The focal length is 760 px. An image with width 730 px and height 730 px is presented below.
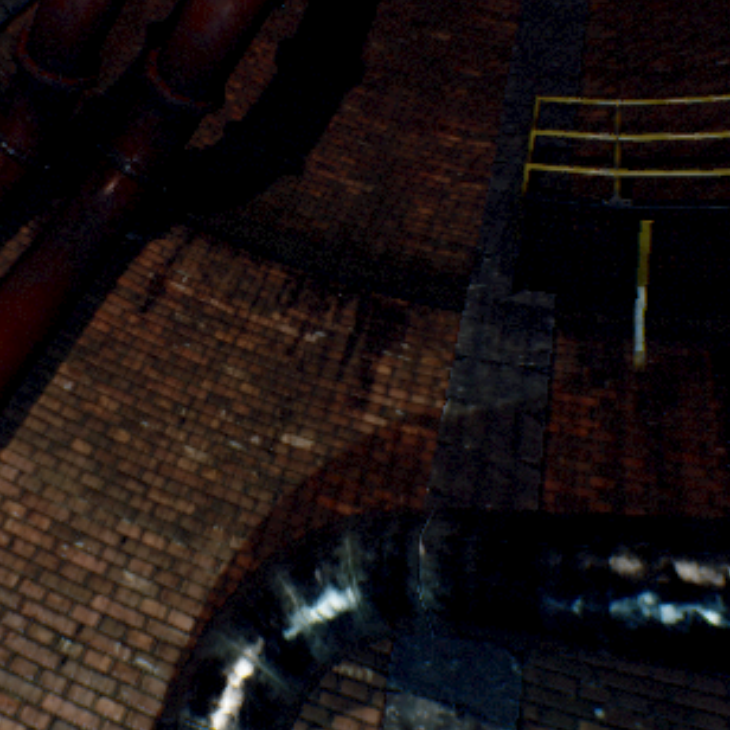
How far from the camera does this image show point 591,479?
547 cm

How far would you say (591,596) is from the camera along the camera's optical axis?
361 cm

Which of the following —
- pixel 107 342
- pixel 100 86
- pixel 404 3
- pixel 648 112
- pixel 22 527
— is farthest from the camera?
pixel 404 3

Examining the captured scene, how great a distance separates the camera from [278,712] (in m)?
4.04

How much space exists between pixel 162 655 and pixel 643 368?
149 inches

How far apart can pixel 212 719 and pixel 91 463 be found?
188 cm

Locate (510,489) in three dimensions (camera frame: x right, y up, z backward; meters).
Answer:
(0.87, -0.73, -5.22)

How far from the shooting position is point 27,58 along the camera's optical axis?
4.54 metres

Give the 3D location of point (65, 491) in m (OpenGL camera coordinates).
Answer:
(-1.95, -0.80, -4.90)

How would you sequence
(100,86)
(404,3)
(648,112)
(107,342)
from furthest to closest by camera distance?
(404,3)
(648,112)
(100,86)
(107,342)

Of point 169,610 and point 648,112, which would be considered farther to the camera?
point 648,112

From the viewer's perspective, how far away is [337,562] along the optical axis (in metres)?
4.16

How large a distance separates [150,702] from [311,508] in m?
1.47

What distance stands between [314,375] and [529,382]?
1.55 metres

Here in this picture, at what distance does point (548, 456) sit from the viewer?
5.59 m

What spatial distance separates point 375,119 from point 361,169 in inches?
26.3

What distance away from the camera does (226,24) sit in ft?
14.9

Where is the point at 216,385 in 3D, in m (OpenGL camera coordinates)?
(-1.12, -0.12, -5.66)

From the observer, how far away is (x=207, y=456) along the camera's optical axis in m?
5.33

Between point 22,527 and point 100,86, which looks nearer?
point 22,527

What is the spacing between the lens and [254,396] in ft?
18.6

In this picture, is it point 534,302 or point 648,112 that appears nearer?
point 534,302

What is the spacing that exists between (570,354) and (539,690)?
7.93 feet
